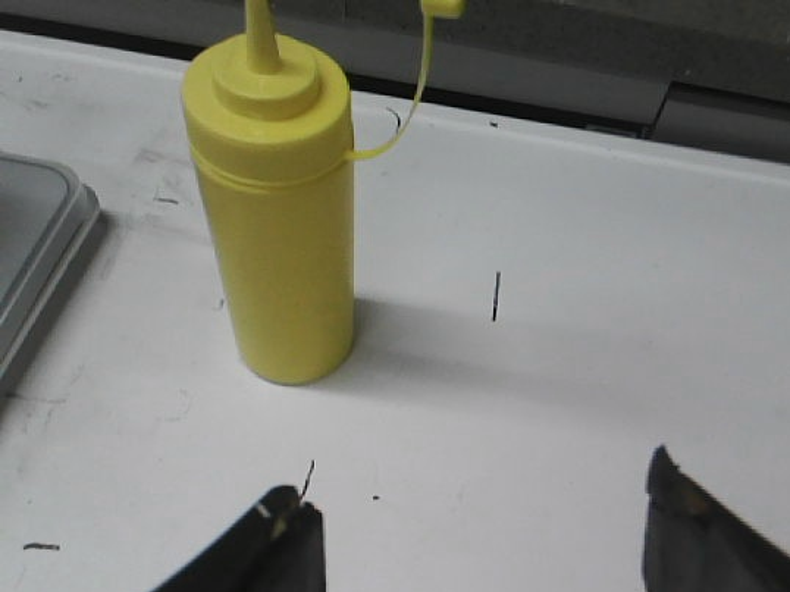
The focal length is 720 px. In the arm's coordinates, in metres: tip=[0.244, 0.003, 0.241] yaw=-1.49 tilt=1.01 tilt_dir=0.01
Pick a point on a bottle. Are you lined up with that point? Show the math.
Bottle: pixel (266, 99)
Where the gripper would land, going straight down: below the image
Gap right in the image ≈ -0.067 m
Gap up in the image ≈ 0.173 m
Image right, in the arm's axes = (cos(yaw), sin(yaw)) = (cos(-1.49), sin(-1.49)) = (0.081, -0.997)
Image up, in the arm's axes = (-sin(yaw), cos(yaw)) = (0.997, 0.081)
Move = gap right · image right + gap up · image up = -0.067 · (0.081, -0.997) + 0.173 · (0.997, 0.081) = (0.167, 0.081) m
Goal = tip + move = (0.244, 0.003) + (0.167, 0.081) = (0.411, 0.084) m
Length of the move = √(0.167² + 0.081²) = 0.186 m
Lined up (within 0.02 m)? 0.186 ≥ 0.02, so no
